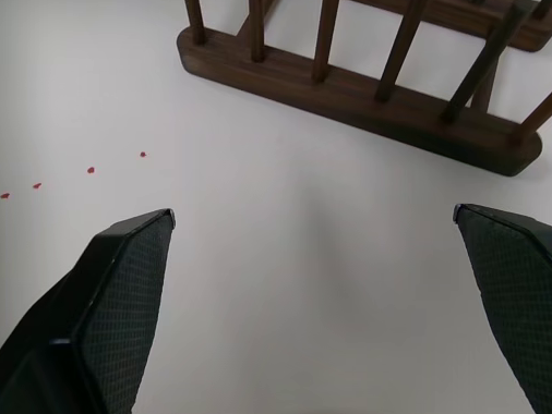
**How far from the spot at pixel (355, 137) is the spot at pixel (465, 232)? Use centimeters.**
14 cm

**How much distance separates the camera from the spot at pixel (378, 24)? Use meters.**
0.27 m

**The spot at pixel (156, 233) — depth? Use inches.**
4 in

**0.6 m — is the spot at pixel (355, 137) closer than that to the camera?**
Yes

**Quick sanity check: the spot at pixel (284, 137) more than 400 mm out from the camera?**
No

